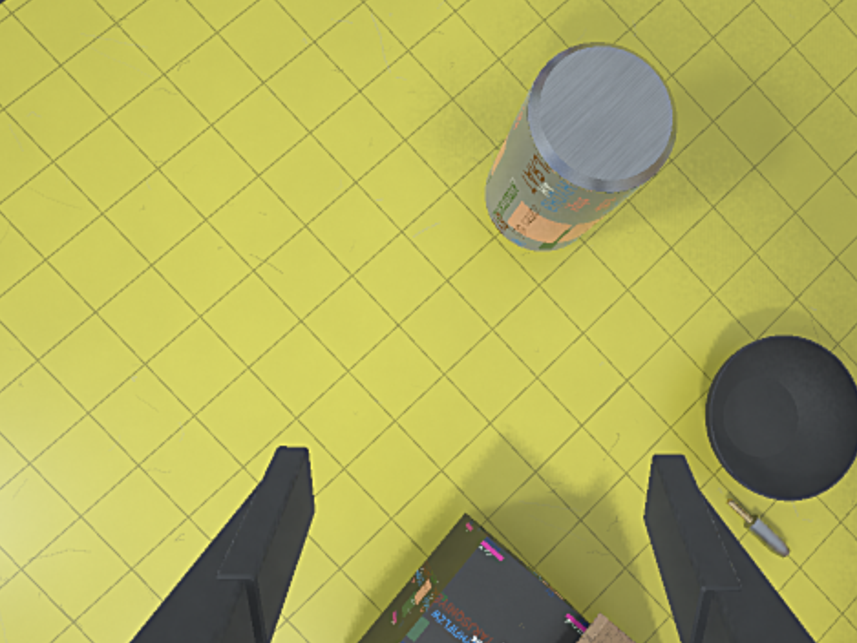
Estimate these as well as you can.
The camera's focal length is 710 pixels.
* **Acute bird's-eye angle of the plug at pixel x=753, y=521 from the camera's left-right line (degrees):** 42
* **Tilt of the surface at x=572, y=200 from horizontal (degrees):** 90
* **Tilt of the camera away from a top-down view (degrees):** 8
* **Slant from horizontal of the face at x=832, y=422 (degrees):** 49
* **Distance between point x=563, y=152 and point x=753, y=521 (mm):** 250
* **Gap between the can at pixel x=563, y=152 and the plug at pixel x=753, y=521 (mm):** 175
